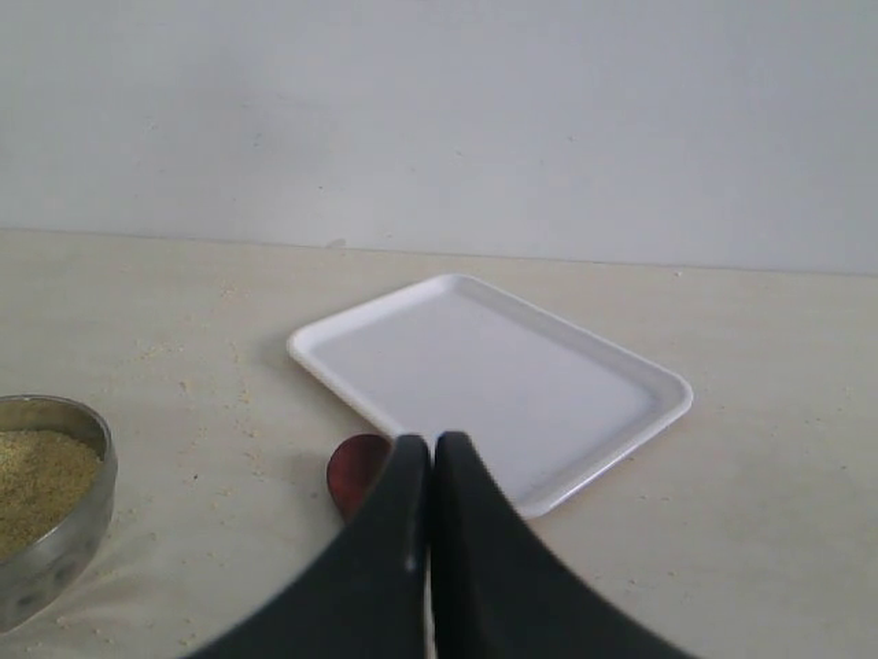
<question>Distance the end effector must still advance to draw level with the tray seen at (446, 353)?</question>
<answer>38.0cm</answer>
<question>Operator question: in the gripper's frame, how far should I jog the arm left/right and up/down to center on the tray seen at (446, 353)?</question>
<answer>right by 1.3cm, down by 15.1cm</answer>
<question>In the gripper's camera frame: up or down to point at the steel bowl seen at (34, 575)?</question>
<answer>down</answer>
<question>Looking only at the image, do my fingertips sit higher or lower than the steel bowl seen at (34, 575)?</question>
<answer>higher</answer>
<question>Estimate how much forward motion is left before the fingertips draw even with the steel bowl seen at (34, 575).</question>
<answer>13.7cm</answer>
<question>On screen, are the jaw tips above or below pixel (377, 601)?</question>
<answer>above</answer>
